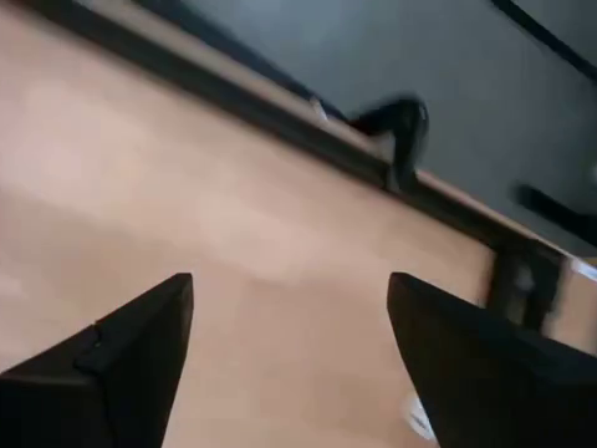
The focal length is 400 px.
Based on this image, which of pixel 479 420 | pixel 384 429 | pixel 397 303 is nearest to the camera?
pixel 479 420

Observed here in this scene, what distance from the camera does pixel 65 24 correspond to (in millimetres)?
228

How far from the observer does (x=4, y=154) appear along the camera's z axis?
0.214 meters

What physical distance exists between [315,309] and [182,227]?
0.121 m

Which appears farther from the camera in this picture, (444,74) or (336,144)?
(444,74)

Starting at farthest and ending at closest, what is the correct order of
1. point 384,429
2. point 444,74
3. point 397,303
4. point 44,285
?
point 444,74 → point 384,429 → point 44,285 → point 397,303

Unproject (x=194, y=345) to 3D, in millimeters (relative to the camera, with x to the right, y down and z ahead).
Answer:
(-71, 82, 267)

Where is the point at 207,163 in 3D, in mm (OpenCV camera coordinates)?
(-64, -42, 274)

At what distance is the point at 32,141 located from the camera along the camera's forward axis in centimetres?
22.1

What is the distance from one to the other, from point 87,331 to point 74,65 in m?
0.225

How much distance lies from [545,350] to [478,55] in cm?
169.9

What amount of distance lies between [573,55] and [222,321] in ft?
7.003

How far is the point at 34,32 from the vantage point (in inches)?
8.77

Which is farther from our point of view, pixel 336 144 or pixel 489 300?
pixel 489 300

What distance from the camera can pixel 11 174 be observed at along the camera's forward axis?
21.6 centimetres

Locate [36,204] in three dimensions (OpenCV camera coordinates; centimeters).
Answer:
(-15.4, -1.1, 22.2)

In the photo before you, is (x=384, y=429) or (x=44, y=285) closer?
(x=44, y=285)

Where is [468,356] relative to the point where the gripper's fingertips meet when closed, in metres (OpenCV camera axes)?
(0.031, 0.006, -0.034)

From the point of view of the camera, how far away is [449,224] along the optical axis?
1.262 ft

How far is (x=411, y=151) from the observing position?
0.326 m

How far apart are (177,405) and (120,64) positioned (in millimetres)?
226

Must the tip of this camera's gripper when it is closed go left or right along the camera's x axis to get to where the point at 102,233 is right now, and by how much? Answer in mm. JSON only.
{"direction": "left", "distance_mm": 122}

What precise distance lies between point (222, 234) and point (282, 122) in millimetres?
93

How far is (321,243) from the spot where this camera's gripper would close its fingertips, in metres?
0.209

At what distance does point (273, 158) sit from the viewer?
299 mm

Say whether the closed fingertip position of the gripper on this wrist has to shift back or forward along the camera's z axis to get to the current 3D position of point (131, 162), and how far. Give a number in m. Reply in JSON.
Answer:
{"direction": "forward", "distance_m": 0.139}

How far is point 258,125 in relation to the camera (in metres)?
0.290
